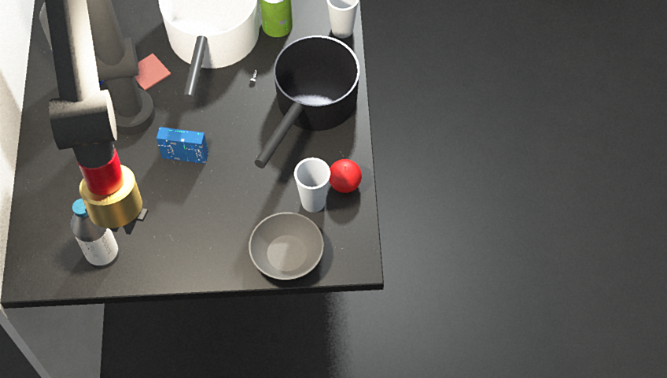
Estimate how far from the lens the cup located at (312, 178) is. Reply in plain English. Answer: 1.97m.
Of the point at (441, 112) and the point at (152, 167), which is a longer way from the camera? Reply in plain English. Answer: Looks like the point at (441, 112).
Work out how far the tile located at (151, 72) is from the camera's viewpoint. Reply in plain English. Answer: That's 2.15m.
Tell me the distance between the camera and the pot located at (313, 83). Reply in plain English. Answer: Looks like 2.13m.
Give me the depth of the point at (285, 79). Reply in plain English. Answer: Roughly 2.14m.
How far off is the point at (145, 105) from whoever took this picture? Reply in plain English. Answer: The depth is 2.07m.
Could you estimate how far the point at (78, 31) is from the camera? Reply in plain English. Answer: Maybe 1.43m.
